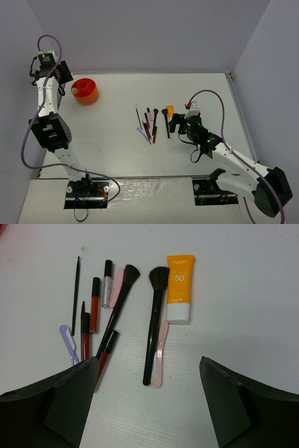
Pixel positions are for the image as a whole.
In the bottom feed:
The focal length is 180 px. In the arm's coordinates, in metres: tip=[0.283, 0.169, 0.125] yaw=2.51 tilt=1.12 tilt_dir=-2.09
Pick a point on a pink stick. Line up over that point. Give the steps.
Pink stick: at (159, 359)
Where the gripper would land: (169, 370)
Offset right in the picture ≈ -0.013 m
Offset up in the picture ≈ 0.016 m
Picture right, in the arm's axes = (cos(yaw), sin(yaw)) = (cos(2.51), sin(2.51)) = (-0.807, 0.590)
Picture up, in the arm's axes = (-sin(yaw), cos(yaw)) = (-0.590, -0.807)
Move = offset right * picture right + offset up * picture up = -0.013 * (-0.807, 0.590) + 0.016 * (-0.590, -0.807) = (0.001, -0.021) m
New position = tip + move = (0.283, 0.169) + (0.001, -0.021) = (0.284, 0.148) m
Length of the move = sqrt(0.001^2 + (-0.021)^2) = 0.021 m
Lined up before the move (within 0.02 m)? 0.021 >= 0.02, so no
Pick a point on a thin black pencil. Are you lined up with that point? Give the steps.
Thin black pencil: at (75, 294)
Where the gripper would land: (169, 370)
Offset right in the picture ≈ -0.170 m
Offset up in the picture ≈ 0.142 m
Picture right, in the arm's axes = (cos(yaw), sin(yaw)) = (cos(2.51), sin(2.51)) = (-0.807, 0.590)
Picture up, in the arm's axes = (-sin(yaw), cos(yaw)) = (-0.590, -0.807)
Move = offset right * picture right + offset up * picture up = -0.170 * (-0.807, 0.590) + 0.142 * (-0.590, -0.807) = (0.053, -0.215) m
New position = tip + move = (0.283, 0.169) + (0.053, -0.215) = (0.336, -0.046) m
Length of the move = sqrt(0.053^2 + (-0.215)^2) = 0.221 m
Lined up (within 0.02 m)? 0.221 >= 0.02, so no
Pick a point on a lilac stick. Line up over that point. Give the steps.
Lilac stick: at (68, 343)
Where the gripper would land: (169, 370)
Offset right in the picture ≈ -0.174 m
Offset up in the picture ≈ 0.050 m
Picture right, in the arm's axes = (cos(yaw), sin(yaw)) = (cos(2.51), sin(2.51)) = (-0.807, 0.590)
Picture up, in the arm's axes = (-sin(yaw), cos(yaw)) = (-0.590, -0.807)
Move = offset right * picture right + offset up * picture up = -0.174 * (-0.807, 0.590) + 0.050 * (-0.590, -0.807) = (0.111, -0.143) m
New position = tip + move = (0.283, 0.169) + (0.111, -0.143) = (0.394, 0.026) m
Length of the move = sqrt(0.111^2 + (-0.143)^2) = 0.181 m
Lined up before the move (within 0.02 m)? 0.181 >= 0.02, so no
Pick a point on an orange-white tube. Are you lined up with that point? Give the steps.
Orange-white tube: at (179, 289)
Where the gripper would land: (169, 370)
Offset right in the picture ≈ 0.021 m
Offset up in the picture ≈ 0.118 m
Picture right, in the arm's axes = (cos(yaw), sin(yaw)) = (cos(2.51), sin(2.51)) = (-0.807, 0.590)
Picture up, in the arm's axes = (-sin(yaw), cos(yaw)) = (-0.590, -0.807)
Move = offset right * picture right + offset up * picture up = 0.021 * (-0.807, 0.590) + 0.118 * (-0.590, -0.807) = (-0.087, -0.083) m
New position = tip + move = (0.283, 0.169) + (-0.087, -0.083) = (0.196, 0.086) m
Length of the move = sqrt((-0.087)^2 + (-0.083)^2) = 0.120 m
Lined up (within 0.02 m)? 0.120 >= 0.02, so no
